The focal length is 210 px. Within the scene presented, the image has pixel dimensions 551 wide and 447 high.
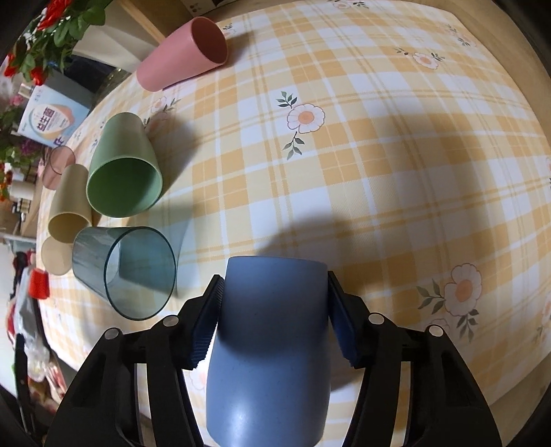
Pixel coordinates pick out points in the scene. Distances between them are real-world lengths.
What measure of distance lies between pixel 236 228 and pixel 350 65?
183 mm

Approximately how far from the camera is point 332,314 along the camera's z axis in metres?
0.097

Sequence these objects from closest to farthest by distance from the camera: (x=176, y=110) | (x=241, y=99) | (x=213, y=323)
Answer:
1. (x=213, y=323)
2. (x=241, y=99)
3. (x=176, y=110)

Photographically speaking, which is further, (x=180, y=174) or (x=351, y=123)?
(x=180, y=174)

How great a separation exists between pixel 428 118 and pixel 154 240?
0.243m

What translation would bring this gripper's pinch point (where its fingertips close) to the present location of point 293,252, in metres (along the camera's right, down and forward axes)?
(0.013, -0.021, 0.009)

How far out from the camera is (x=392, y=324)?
70 mm

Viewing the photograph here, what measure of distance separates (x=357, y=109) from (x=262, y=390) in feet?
0.620

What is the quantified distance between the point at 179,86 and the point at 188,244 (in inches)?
7.99

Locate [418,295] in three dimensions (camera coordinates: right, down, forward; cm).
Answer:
(9.6, 4.4, 11.0)

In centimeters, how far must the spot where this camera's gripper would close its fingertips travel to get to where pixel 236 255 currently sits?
3.7

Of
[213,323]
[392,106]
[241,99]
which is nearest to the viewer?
[213,323]

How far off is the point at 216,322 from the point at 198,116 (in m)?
0.187

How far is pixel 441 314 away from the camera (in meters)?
0.102

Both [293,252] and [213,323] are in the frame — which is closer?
[213,323]

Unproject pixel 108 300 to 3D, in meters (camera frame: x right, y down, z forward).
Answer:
(-0.102, 0.045, 0.099)

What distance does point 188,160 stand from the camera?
0.176 meters

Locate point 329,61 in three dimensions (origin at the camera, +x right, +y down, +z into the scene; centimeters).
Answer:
(5.6, -16.3, 15.3)

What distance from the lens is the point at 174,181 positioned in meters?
0.177

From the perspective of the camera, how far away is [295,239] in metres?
0.139

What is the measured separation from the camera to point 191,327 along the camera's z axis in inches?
2.88

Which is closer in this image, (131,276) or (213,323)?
(213,323)

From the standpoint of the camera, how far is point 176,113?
195 mm

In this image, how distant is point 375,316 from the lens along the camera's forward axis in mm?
76

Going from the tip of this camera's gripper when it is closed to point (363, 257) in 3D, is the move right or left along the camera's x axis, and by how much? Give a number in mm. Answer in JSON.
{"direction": "right", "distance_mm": 57}

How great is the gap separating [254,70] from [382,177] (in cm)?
16.5

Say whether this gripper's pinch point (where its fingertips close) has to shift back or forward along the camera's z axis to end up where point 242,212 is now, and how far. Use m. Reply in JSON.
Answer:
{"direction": "forward", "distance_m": 0.023}
